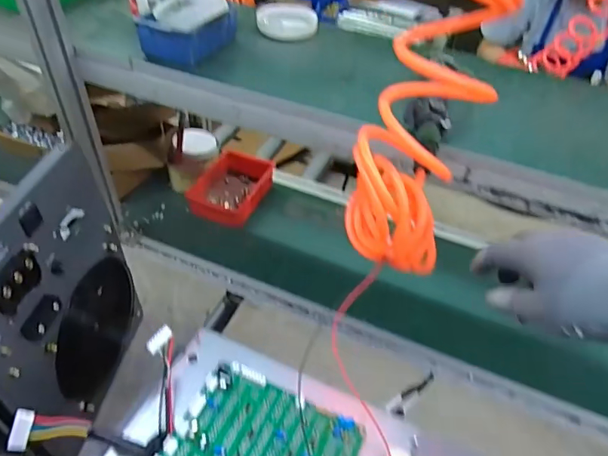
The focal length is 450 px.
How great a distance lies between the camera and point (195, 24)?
0.612 metres

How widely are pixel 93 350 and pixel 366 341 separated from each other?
446 millimetres

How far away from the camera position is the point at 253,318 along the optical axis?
0.827 metres

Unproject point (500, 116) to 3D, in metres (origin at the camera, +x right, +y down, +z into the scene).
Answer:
(0.265, -0.150, 0.609)

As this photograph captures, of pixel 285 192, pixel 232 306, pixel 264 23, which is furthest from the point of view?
pixel 285 192

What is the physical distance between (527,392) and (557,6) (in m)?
1.086

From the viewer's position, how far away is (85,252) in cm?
58.7

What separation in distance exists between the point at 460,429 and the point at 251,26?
2.415ft

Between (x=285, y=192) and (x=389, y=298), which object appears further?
(x=285, y=192)

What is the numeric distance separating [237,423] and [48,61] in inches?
22.84

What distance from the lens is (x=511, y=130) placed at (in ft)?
1.926

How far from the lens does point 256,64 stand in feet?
2.257

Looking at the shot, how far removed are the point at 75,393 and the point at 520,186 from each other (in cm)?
63.4

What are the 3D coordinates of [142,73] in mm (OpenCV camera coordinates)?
(-239, -228, 666)

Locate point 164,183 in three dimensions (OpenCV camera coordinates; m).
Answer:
(-0.320, -0.103, 1.038)

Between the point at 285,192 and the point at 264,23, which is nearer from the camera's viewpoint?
the point at 264,23

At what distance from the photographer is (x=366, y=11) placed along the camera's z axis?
1681mm

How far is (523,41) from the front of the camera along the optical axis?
138.4cm

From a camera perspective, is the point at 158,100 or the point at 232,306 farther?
the point at 232,306

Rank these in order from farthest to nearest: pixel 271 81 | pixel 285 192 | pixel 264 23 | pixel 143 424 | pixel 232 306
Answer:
pixel 285 192 → pixel 232 306 → pixel 264 23 → pixel 271 81 → pixel 143 424

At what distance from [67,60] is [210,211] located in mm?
386

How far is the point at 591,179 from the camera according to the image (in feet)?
1.685

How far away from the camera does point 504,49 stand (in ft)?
4.688
